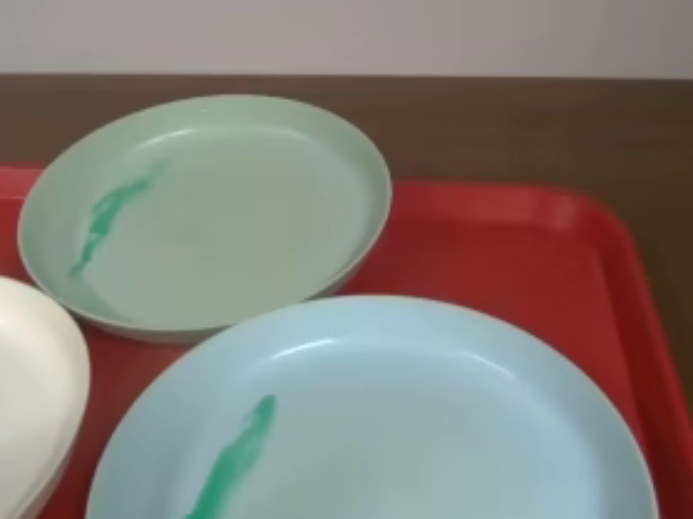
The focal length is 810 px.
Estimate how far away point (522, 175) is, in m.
0.489
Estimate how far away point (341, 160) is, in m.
0.451
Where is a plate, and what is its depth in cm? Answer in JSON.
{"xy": [373, 460], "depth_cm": 29.7}
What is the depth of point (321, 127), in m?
0.468
